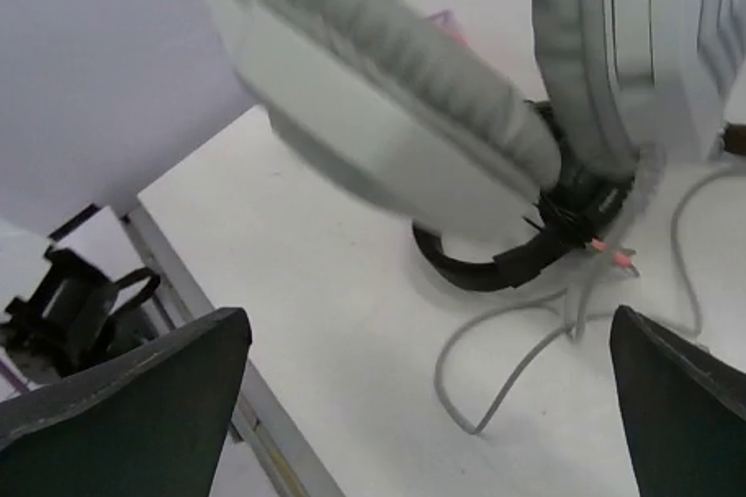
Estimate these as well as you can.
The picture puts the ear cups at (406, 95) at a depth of 6.3 inches.
